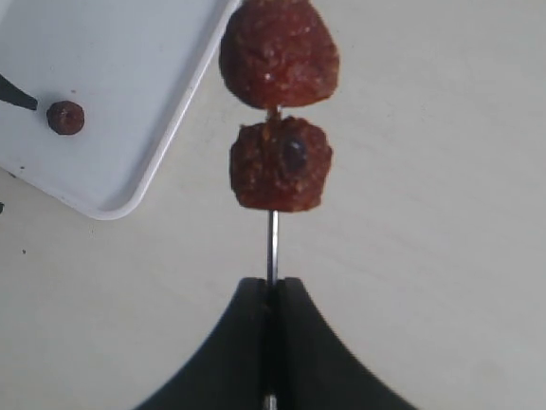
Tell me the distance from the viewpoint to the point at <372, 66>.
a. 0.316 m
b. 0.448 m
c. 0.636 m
a. 0.316 m
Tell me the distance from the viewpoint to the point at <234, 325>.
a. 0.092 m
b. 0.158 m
a. 0.092 m
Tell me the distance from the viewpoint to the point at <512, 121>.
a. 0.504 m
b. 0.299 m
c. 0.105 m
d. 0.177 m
b. 0.299 m
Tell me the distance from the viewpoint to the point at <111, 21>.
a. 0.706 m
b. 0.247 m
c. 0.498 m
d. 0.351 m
d. 0.351 m
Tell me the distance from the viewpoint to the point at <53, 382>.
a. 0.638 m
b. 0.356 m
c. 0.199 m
b. 0.356 m
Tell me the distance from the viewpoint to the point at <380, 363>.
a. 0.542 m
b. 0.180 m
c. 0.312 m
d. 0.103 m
c. 0.312 m
